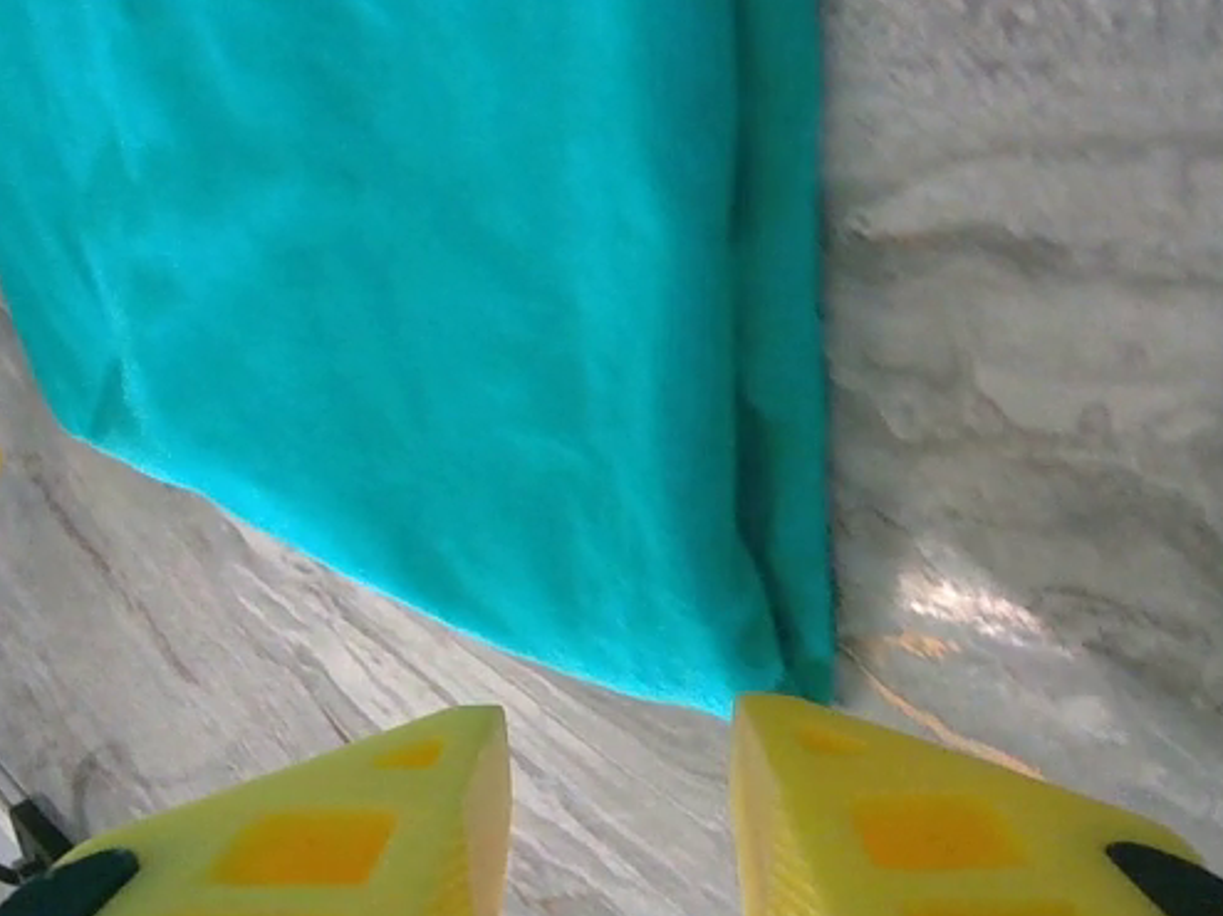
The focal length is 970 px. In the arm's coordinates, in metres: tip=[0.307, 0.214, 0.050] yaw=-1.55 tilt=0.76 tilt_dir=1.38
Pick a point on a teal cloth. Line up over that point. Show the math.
Teal cloth: at (384, 107)
Going straight down, the gripper lands at: (749, 652)
Error right in the image ~ -0.062 m
Error up in the image ~ 0.059 m
Image right, in the arm's axes = (cos(yaw), sin(yaw)) = (cos(-1.55), sin(-1.55)) = (0.021, -1.000)
Image up, in the arm's axes = (-sin(yaw), cos(yaw)) = (1.000, 0.021)
Move = error right * image right + error up * image up = -0.062 * (0.021, -1.000) + 0.059 * (1.000, 0.021) = (0.058, 0.063) m
New position = tip + move = (0.307, 0.214) + (0.058, 0.063) = (0.365, 0.277) m
Distance to move = sqrt(0.058**2 + 0.063**2) = 0.086 m
Lined up before moving (within 0.02 m)? 0.086 >= 0.02, so no
